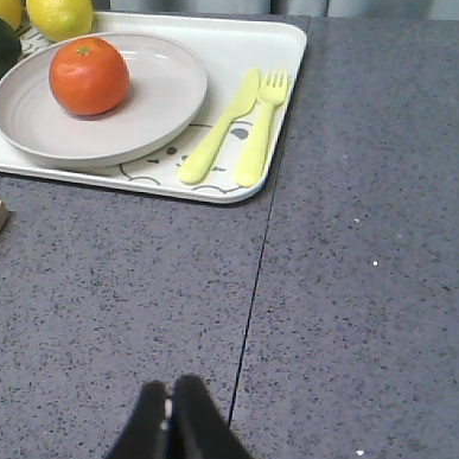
**Question:** If objects are stored in an array ordered by image column, with index 0 at the left, which gets the last index: the orange near x=89, y=76 or the yellow fork near x=273, y=90?
[A] the yellow fork [B] the orange
**Answer:** A

**Question:** To guard the orange near x=89, y=76 against a sideways collision with the yellow fork near x=273, y=90, on which side of the orange near x=89, y=76 should a bumper go, right or left?
[A] left [B] right
**Answer:** B

